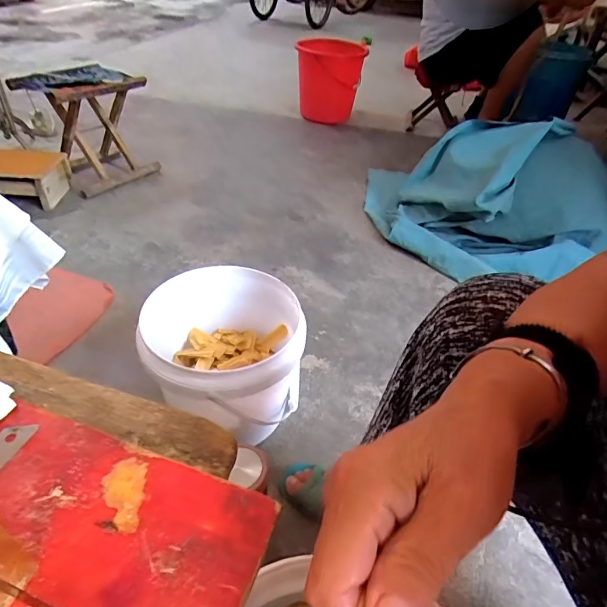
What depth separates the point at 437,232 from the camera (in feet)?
3.995

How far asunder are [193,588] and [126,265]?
0.989 metres

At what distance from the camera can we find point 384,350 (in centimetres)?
89.9

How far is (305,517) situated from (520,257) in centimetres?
84.8

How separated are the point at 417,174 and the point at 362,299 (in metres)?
0.523

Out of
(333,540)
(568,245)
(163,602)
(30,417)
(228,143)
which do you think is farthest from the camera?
(228,143)

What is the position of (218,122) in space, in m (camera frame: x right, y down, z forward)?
(-0.297, -0.629, 1.475)

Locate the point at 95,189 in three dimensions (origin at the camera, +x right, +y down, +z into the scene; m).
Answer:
(-0.641, -0.349, 1.293)

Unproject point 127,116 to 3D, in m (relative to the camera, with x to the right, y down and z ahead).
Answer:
(-0.697, -0.739, 1.680)

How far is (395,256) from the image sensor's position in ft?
3.961

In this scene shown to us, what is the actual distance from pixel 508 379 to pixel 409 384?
0.235 metres

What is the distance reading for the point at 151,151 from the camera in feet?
5.724

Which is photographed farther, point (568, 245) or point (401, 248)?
point (401, 248)

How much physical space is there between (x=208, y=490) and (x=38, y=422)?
0.108m

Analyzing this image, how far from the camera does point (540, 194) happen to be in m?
1.165

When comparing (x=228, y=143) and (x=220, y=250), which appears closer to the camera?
(x=220, y=250)

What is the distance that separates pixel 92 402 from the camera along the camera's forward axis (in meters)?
0.260

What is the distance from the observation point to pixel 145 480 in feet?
0.705

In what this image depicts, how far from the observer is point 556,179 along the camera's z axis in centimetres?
121.1

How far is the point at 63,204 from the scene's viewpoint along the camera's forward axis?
1.247 meters

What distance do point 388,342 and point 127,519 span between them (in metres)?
0.763

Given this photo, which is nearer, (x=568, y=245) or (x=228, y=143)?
(x=568, y=245)

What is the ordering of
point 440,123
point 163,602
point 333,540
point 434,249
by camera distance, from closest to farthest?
1. point 333,540
2. point 163,602
3. point 434,249
4. point 440,123
